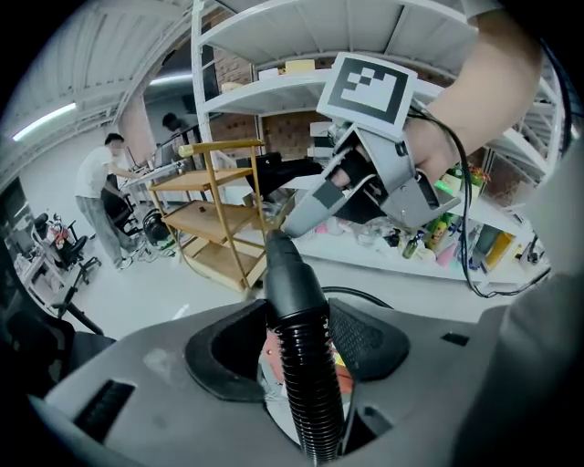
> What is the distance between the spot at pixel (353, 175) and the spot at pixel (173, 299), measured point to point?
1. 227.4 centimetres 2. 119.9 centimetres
2
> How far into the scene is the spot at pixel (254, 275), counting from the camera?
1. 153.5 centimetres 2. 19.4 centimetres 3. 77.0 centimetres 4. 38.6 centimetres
3
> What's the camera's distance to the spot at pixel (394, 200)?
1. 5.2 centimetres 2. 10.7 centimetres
2
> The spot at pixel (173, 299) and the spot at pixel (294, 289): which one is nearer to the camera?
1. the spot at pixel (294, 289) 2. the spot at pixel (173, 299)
1
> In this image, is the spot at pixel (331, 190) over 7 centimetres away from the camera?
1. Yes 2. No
1
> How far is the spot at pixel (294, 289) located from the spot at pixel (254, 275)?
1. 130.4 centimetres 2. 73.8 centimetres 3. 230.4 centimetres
2
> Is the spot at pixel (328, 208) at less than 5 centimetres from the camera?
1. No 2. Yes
1
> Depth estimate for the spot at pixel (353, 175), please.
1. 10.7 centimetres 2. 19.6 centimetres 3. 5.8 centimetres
1
